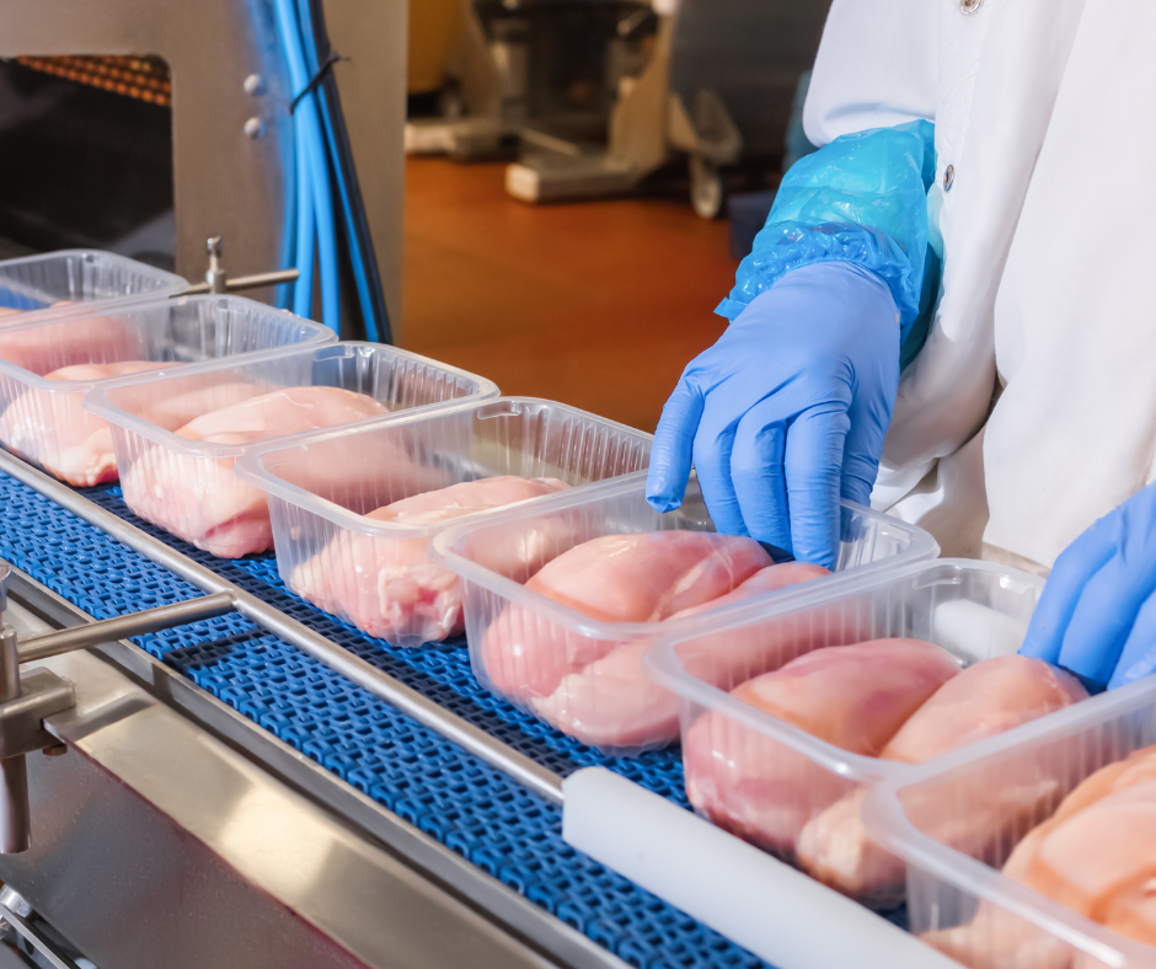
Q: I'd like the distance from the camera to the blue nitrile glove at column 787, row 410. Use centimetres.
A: 90.2 cm.
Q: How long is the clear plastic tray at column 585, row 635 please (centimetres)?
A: 21.0 cm.
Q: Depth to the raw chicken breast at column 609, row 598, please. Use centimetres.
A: 81.1 cm.
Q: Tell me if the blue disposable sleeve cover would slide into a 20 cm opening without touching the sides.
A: Yep.
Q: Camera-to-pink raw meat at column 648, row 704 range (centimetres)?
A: 77.3 cm.
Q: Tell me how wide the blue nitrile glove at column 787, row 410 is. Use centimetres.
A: 10.5 cm.
